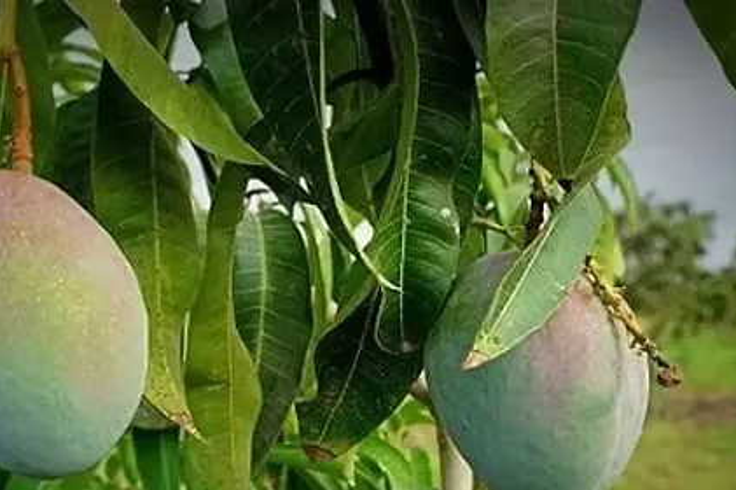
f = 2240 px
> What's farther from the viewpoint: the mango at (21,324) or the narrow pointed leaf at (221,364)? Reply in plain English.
I'd go with the narrow pointed leaf.
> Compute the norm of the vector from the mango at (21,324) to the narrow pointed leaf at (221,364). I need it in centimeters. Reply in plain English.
Just about 16.0 centimetres.
